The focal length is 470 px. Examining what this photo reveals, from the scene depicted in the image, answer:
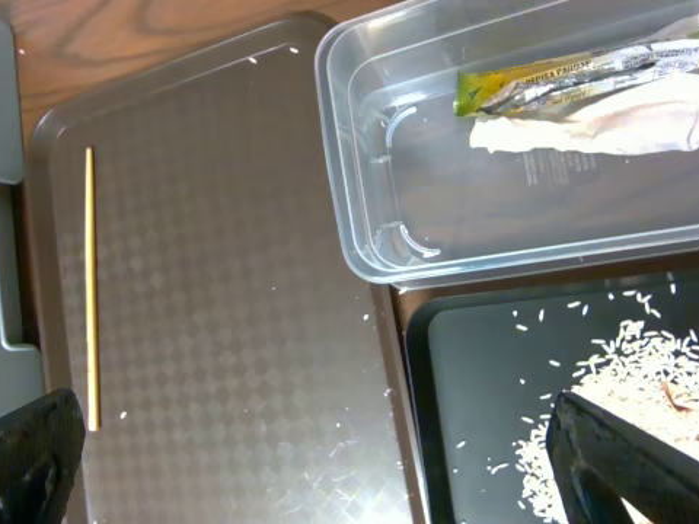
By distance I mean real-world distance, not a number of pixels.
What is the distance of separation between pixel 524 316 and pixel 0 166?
44.4cm

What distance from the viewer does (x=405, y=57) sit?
27.2cm

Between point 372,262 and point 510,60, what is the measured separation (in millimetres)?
167

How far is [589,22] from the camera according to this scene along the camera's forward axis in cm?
28.8

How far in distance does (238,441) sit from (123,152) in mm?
256

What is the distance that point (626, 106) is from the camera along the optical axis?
27.4 cm

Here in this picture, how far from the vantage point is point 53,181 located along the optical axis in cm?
40.2

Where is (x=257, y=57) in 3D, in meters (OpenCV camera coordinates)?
(-0.071, -0.157, 0.356)

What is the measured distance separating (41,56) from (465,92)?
38.9cm

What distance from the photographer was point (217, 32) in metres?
0.367

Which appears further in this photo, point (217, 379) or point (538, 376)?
point (217, 379)

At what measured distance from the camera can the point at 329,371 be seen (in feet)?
1.087

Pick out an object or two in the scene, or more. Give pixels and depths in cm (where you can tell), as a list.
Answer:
- clear rectangular plastic tub (342,204)
- crumpled white tissue (605,130): 27.9 cm
- dark-brown textured serving tray (227,291): 35.5 cm
- shallow glossy black tray (444,435): 31.2 cm
- green-and-orange snack wrapper (590,66): 25.8 cm

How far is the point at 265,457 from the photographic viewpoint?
0.341 m

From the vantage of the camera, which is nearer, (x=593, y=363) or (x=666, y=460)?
(x=666, y=460)

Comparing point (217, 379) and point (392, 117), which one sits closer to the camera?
point (392, 117)

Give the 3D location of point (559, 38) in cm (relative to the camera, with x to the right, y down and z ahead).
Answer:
(12.4, -13.3, 29.0)

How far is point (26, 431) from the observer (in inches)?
2.94
